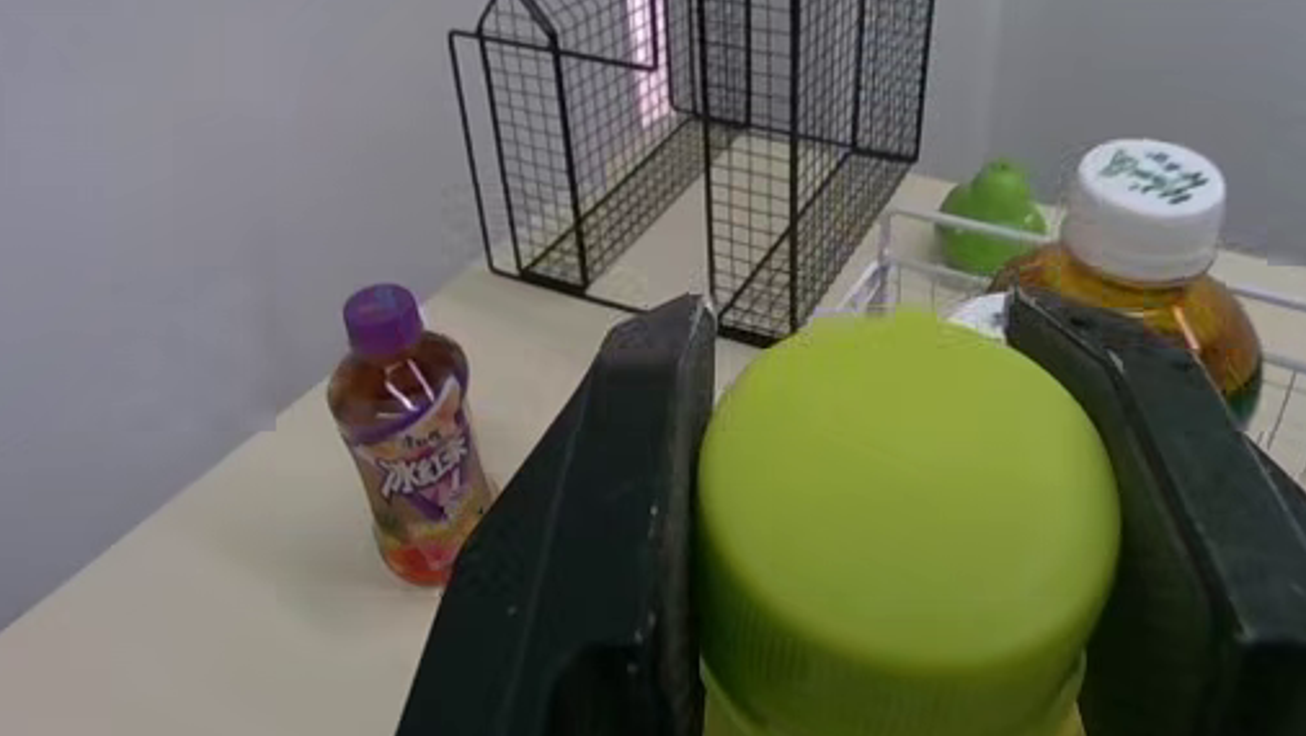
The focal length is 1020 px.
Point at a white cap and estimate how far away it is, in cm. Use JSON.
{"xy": [1147, 200], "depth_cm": 19.5}
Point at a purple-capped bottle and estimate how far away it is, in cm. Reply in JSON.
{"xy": [396, 393], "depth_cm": 43.1}
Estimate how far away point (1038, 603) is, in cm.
6.4
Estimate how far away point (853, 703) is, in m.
0.064
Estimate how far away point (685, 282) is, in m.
0.668
